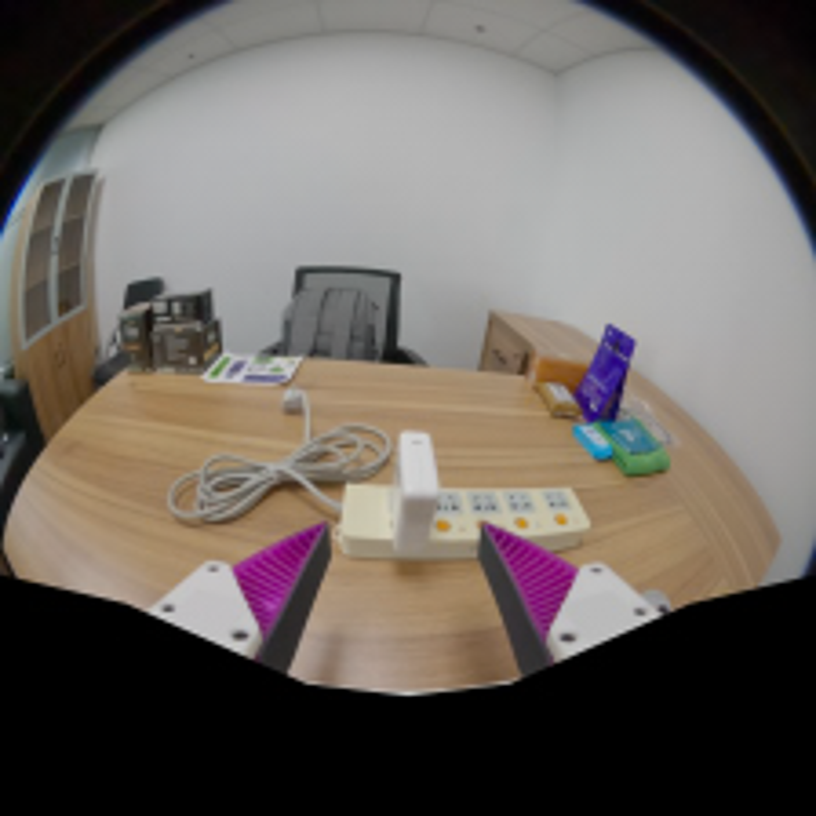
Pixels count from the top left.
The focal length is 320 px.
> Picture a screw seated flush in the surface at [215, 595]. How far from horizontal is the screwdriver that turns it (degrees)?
62°
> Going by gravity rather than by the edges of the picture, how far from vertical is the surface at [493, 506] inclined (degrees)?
89°
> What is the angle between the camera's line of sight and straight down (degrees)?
60°
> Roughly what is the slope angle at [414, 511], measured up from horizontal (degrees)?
89°
